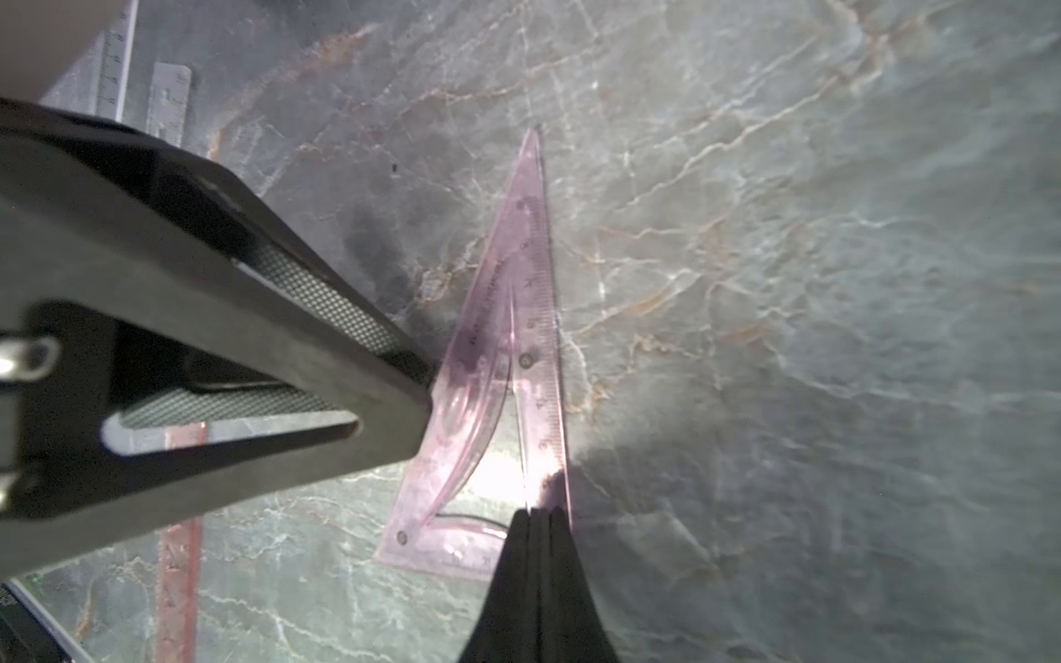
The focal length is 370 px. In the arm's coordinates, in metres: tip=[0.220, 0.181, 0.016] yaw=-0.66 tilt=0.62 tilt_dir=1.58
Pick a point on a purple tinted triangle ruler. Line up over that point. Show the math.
Purple tinted triangle ruler: pixel (503, 355)
Where the gripper would land: (545, 521)
Error right in the picture ≈ -0.013 m
Error up in the picture ≈ 0.042 m
Picture right, in the arm's axes = (cos(yaw), sin(yaw)) = (cos(-0.66), sin(-0.66)) = (0.790, -0.613)
Picture up, in the arm's axes = (-sin(yaw), cos(yaw)) = (0.613, 0.790)
Move = error right × picture right + error up × picture up = -0.013 × (0.790, -0.613) + 0.042 × (0.613, 0.790) = (0.015, 0.041) m
Target = tip + move = (0.220, 0.181) + (0.015, 0.041) = (0.235, 0.222) m
Length of the move = √(0.015² + 0.041²) = 0.044 m
Lined up before the move (within 0.02 m)? 0.044 ≥ 0.02, so no
